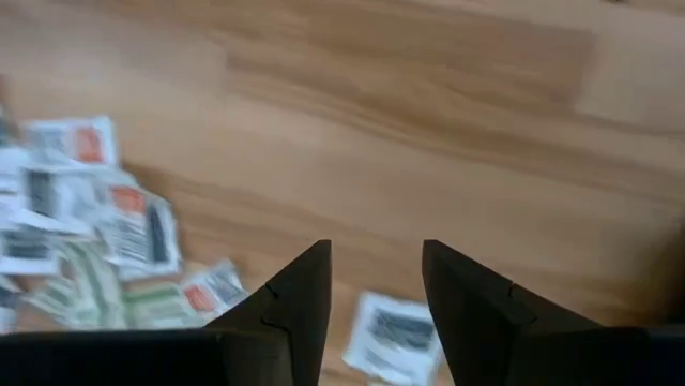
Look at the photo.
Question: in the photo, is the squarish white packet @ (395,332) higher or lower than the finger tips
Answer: lower

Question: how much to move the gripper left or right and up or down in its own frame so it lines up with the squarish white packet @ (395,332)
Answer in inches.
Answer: 0.6 to the right and 3.4 down

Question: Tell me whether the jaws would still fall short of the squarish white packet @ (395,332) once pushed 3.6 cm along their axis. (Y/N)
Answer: Y

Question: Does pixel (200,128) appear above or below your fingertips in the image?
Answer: above

